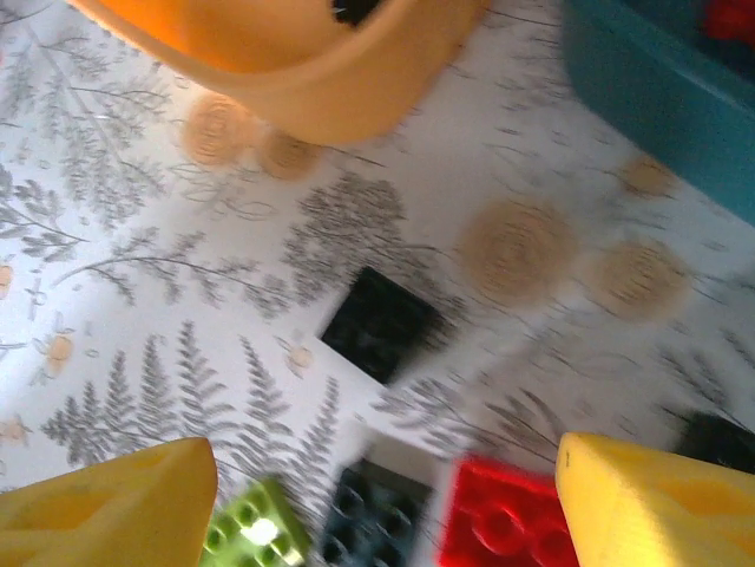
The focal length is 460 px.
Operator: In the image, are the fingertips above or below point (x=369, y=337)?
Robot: below
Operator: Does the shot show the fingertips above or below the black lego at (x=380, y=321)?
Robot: below
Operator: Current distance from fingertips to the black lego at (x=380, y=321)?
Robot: 2.7 inches
